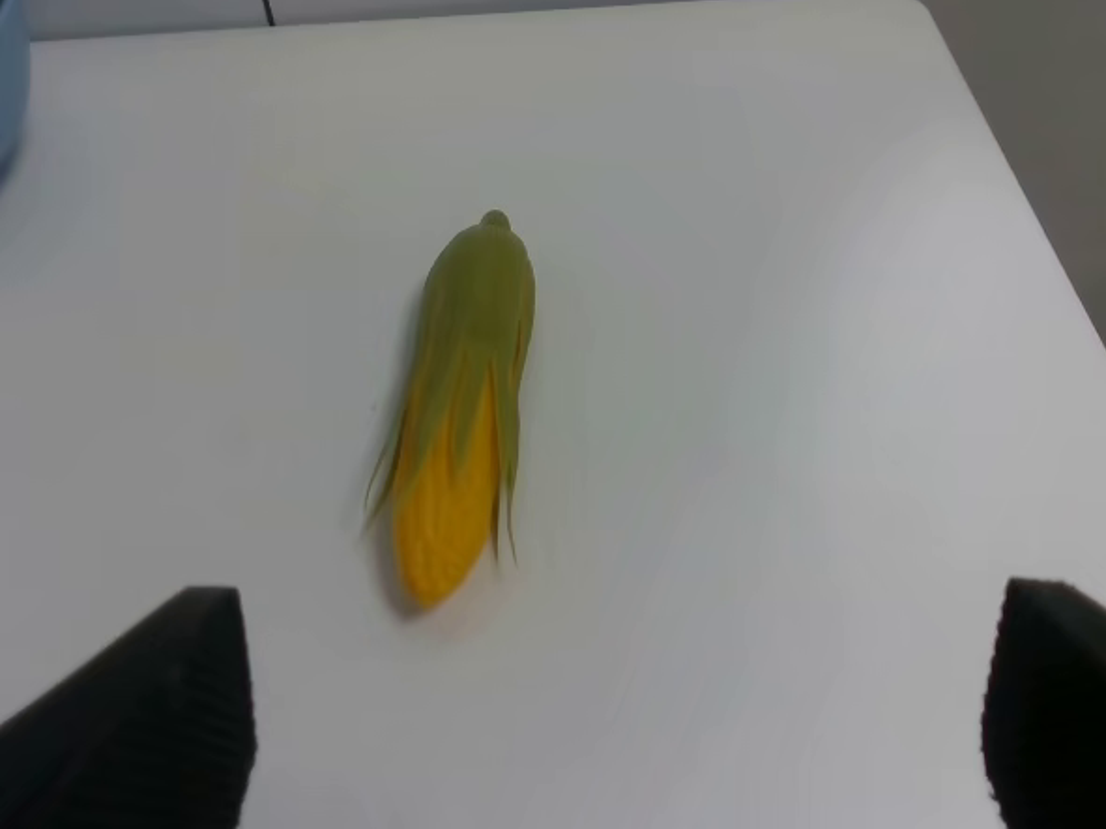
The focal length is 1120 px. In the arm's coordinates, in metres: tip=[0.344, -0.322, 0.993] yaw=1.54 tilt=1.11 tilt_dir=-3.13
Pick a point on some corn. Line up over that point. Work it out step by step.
Corn: pixel (461, 420)
Going straight down, the gripper lands: below the image
Error right in the image ≈ -0.075 m
Error up in the image ≈ 0.216 m
Image right, in the arm's axes = (cos(yaw), sin(yaw)) = (cos(1.54), sin(1.54)) = (0.031, 1.000)
Image up, in the arm's axes = (-sin(yaw), cos(yaw)) = (-1.000, 0.031)
Move = error right · image right + error up · image up = -0.075 · (0.031, 1.000) + 0.216 · (-1.000, 0.031) = (-0.218, -0.068) m
New position = tip + move = (0.344, -0.322) + (-0.218, -0.068) = (0.126, -0.390) m
Length of the move = √((-0.218)² + (-0.068)²) = 0.228 m
Lined up already (within 0.02 m)? 0.228 ≥ 0.02, so no
